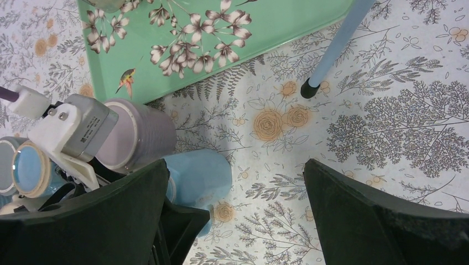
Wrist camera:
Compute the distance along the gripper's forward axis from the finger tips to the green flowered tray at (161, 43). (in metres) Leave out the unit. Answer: 0.286
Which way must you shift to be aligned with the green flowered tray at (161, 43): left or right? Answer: left
